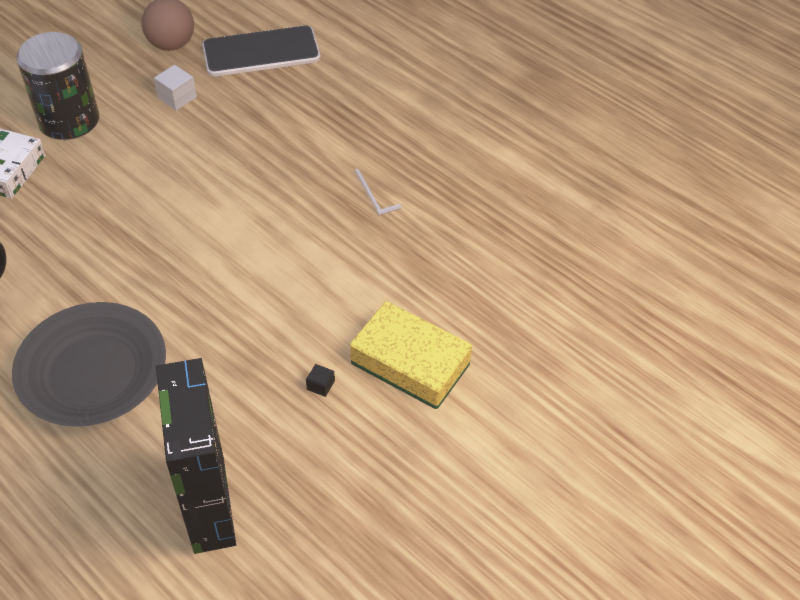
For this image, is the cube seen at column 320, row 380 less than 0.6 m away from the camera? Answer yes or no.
No.
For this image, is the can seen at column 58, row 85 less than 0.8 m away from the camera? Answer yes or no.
No.
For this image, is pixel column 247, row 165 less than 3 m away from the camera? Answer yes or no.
Yes.
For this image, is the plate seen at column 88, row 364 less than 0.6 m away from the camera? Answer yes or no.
No.
